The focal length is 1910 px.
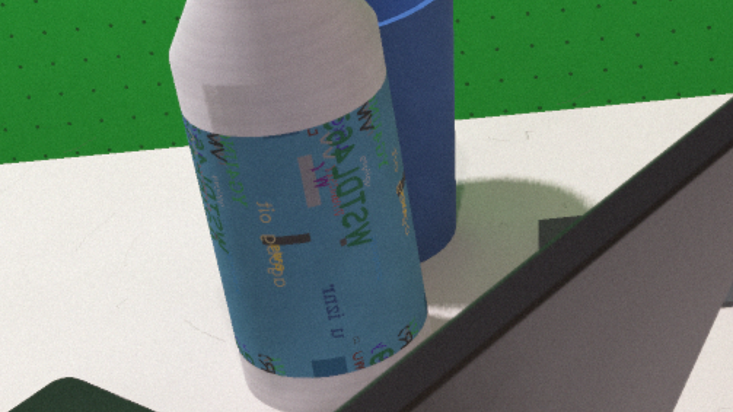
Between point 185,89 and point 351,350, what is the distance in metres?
0.099

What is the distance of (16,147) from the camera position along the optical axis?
113.2 centimetres

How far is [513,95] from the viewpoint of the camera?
1.081 m

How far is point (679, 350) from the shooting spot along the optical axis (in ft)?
1.355

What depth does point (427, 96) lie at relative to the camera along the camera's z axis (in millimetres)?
652

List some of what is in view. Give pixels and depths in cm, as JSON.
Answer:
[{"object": "bottle", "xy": [296, 160], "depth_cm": 56.7}]

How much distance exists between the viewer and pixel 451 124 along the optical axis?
2.210 ft

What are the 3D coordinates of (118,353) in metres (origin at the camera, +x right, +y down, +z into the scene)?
(-0.086, 0.051, 0.665)

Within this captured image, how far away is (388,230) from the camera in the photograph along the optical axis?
1.945 ft

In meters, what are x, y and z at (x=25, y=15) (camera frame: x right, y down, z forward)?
(-0.193, -0.108, 1.087)

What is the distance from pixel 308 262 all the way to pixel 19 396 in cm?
13.0

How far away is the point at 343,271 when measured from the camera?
1.927ft

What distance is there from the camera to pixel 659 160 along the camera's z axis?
0.341m
